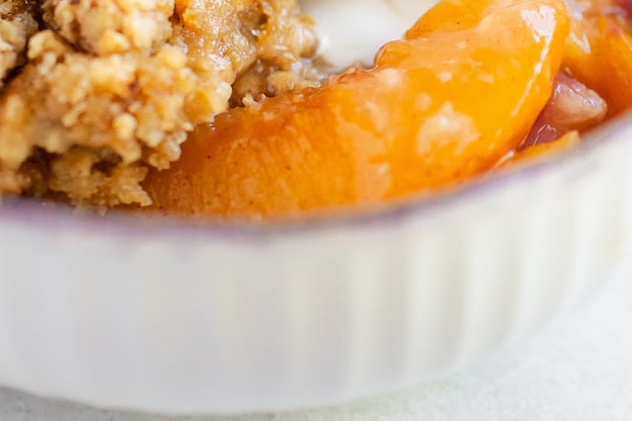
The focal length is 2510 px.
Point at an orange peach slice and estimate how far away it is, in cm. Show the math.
Location: (382, 121)
Endpoints: (155, 206), (564, 45)
Apparent size = √((564 - 155)² + (206 - 45)²) = 440 px
Physical size ≈ 5.5 cm
Depth = focal length · physical size / apparent size = 2510 · 5.5 / 440 = 31.4 cm
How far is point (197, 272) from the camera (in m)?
0.285
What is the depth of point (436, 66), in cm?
31.6
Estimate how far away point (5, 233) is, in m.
0.286
